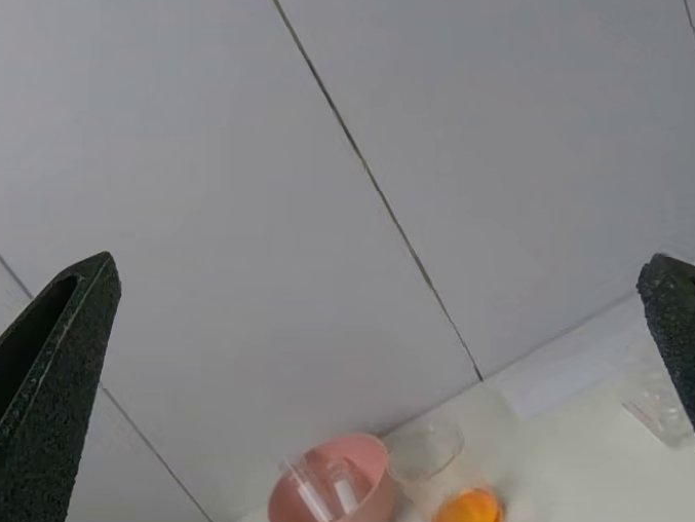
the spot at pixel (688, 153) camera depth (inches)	32.0
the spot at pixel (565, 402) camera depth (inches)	28.5
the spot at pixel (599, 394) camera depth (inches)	27.9
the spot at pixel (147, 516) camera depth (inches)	32.8
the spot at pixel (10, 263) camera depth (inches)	28.0
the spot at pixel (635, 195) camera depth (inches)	32.2
